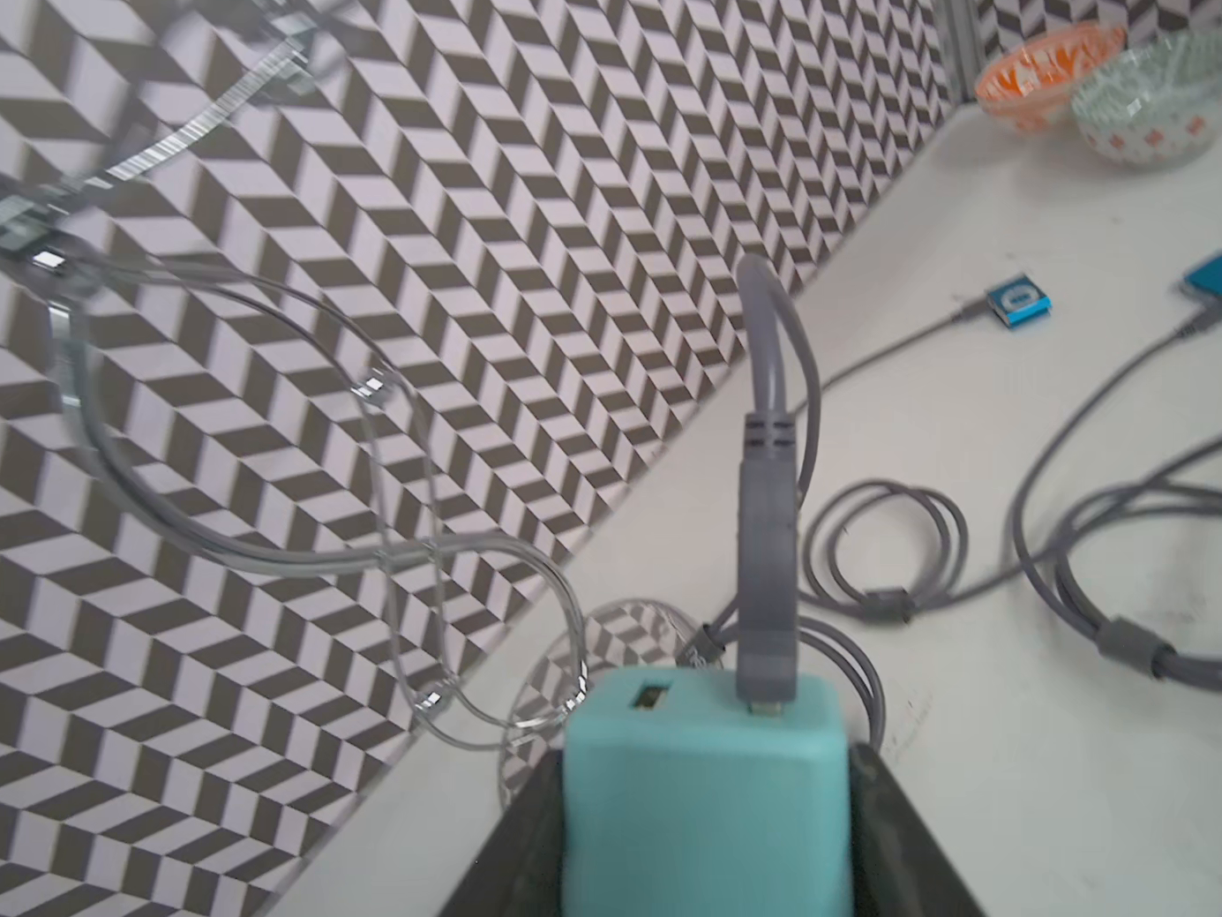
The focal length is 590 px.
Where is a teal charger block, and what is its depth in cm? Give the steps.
Location: (705, 790)
Endpoints: (563, 792), (849, 792)
Apparent size = 849 - 563 = 286 px
Actual size ~ 3.6 cm
Distance from the camera = focal length * actual size / apparent size = 590 * 3.6 / 286 = 7.4 cm
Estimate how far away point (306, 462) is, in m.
0.37
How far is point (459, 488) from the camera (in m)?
0.44
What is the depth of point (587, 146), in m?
0.44
